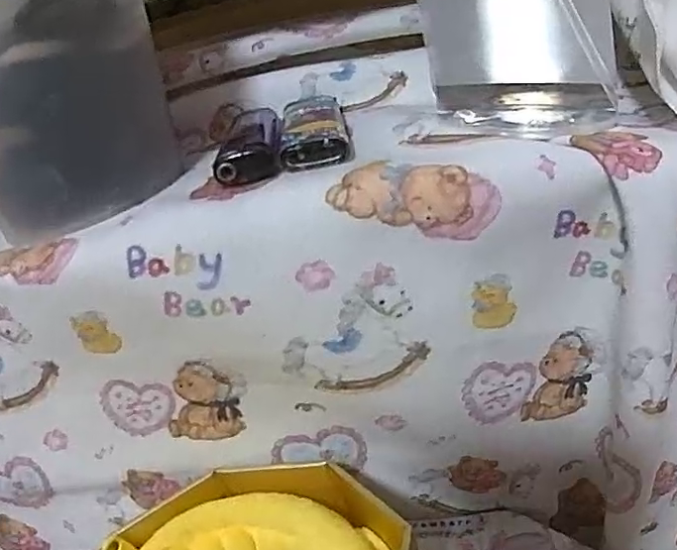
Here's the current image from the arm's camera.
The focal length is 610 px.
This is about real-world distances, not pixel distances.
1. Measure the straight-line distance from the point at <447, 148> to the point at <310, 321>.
Around 69 millimetres.
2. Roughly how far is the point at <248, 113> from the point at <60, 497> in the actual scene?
Around 186 millimetres.
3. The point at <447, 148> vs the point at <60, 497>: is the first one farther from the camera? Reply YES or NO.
NO.
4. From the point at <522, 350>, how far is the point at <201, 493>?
Around 132 millimetres.
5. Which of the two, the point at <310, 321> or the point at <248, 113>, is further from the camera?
The point at <248, 113>.
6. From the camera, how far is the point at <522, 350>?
Around 201 millimetres.
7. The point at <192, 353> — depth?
Around 199 millimetres.
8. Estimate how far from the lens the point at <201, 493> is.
Around 220 millimetres.
